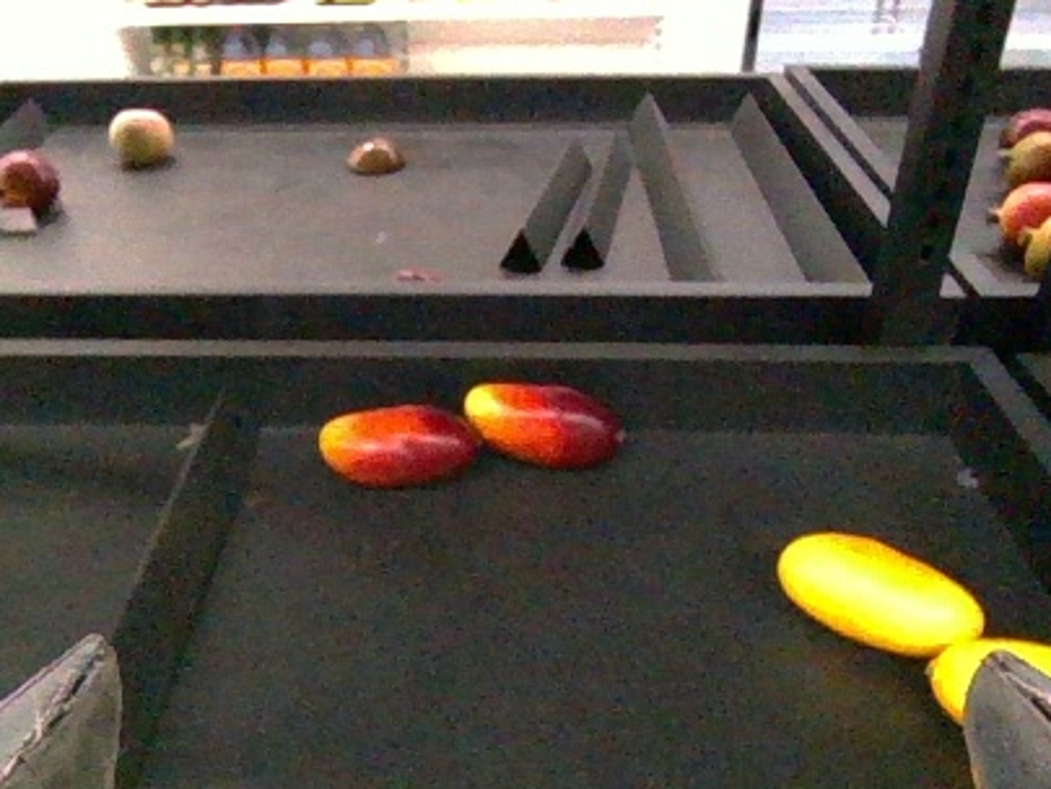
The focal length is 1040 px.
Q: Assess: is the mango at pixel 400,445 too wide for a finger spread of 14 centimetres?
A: no
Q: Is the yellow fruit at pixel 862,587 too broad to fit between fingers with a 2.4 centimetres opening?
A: yes
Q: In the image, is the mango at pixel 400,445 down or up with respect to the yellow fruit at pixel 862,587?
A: up
